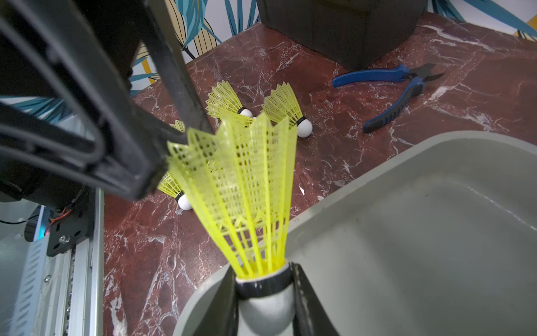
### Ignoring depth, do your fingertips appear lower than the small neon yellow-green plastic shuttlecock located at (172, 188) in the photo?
yes

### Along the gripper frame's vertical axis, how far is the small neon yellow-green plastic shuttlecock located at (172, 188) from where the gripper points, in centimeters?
down 6 centimeters

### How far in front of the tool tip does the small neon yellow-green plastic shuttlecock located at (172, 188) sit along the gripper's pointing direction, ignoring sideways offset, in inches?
7 inches

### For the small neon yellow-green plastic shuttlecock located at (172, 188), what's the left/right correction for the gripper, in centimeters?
left 14 centimeters

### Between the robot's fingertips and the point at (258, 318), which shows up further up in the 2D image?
the robot's fingertips

